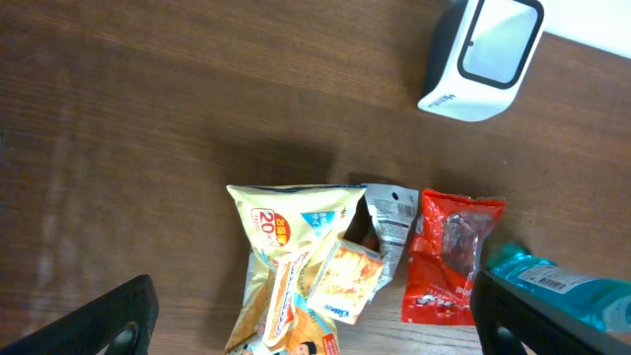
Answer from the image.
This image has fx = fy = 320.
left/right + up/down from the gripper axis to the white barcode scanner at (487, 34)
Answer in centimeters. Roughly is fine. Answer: To center the white barcode scanner at (487, 34) on the tool axis, the gripper moves 17 cm to the right and 6 cm up.
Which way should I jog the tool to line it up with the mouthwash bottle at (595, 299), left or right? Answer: Right, I think.
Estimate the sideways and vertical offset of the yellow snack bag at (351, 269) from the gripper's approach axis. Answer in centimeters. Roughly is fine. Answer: To line the gripper up with the yellow snack bag at (351, 269) in its own frame, it should move 3 cm to the right and 14 cm down.
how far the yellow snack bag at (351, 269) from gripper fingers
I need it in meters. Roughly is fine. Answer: Estimated at 0.22 m.
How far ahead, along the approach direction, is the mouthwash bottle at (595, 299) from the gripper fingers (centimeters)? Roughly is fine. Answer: About 14 cm.
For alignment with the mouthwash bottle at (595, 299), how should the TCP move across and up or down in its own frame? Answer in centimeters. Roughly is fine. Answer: To center the mouthwash bottle at (595, 299) on the tool axis, the gripper moves 25 cm to the right and 15 cm down.
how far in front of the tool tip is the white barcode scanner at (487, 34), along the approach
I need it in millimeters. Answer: Still 276 mm.
